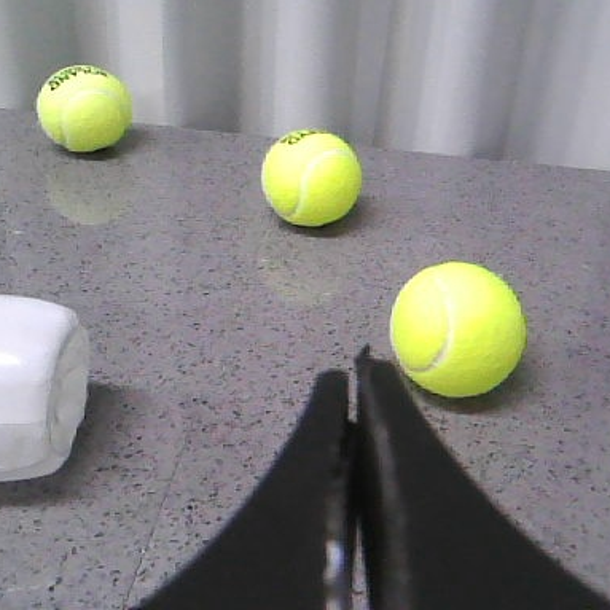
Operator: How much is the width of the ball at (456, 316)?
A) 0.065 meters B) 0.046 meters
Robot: A) 0.065 meters
